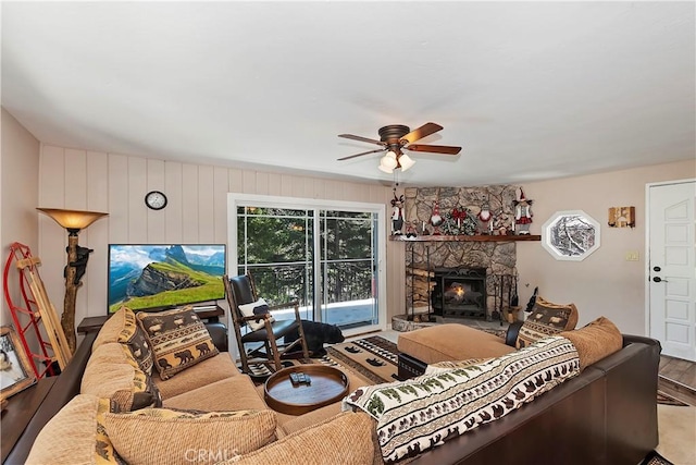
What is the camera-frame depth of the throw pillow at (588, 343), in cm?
181.2
